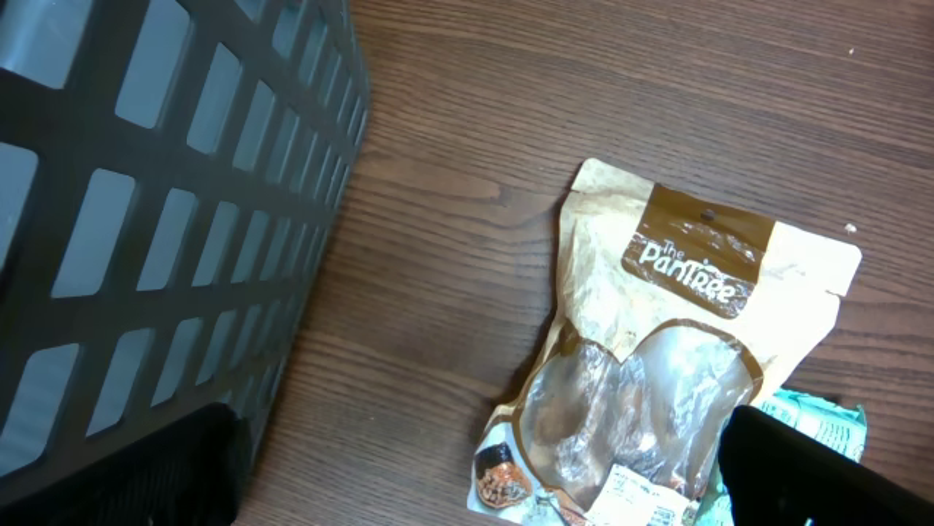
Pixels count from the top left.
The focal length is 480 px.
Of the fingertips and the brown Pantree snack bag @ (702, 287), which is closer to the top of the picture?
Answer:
the brown Pantree snack bag @ (702, 287)
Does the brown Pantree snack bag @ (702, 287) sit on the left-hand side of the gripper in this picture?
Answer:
nope
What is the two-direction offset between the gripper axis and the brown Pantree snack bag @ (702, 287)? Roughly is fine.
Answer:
right 13cm; down 5cm
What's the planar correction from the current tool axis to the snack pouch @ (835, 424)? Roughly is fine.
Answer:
right 21cm; down 12cm
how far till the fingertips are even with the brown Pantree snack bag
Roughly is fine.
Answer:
16cm
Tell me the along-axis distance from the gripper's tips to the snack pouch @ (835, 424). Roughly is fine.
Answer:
13cm
